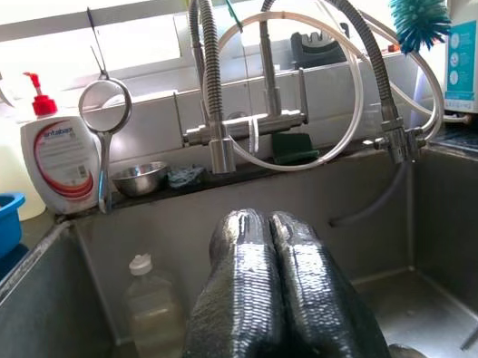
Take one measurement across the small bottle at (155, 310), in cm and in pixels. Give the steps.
Real size ≈ 7.3 cm
Opposite edges: (128, 315), (180, 307)
Size in pixels = sqrt((180 - 128)^2 + (315 - 307)^2) = 53 px
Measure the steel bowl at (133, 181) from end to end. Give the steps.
Real size ≈ 7.7 cm
Opposite edges: (115, 186), (167, 173)
Size in pixels = sqrt((167 - 115)^2 + (186 - 173)^2) = 54 px
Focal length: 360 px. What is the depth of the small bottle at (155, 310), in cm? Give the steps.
Depth = focal length * real size / size in pixels = 360 * 7.3 / 53 = 49.6 cm
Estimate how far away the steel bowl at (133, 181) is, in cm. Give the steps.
Depth = focal length * real size / size in pixels = 360 * 7.7 / 54 = 51.3 cm
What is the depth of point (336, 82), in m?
0.570
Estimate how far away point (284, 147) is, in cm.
57.1
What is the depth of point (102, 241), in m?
0.532
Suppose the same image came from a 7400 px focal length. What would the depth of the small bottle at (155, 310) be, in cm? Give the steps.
Depth = focal length * real size / size in pixels = 7400 * 7.3 / 53 = 1019.2 cm
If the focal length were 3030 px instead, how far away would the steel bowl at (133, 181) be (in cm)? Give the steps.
Depth = focal length * real size / size in pixels = 3030 * 7.7 / 54 = 432.1 cm
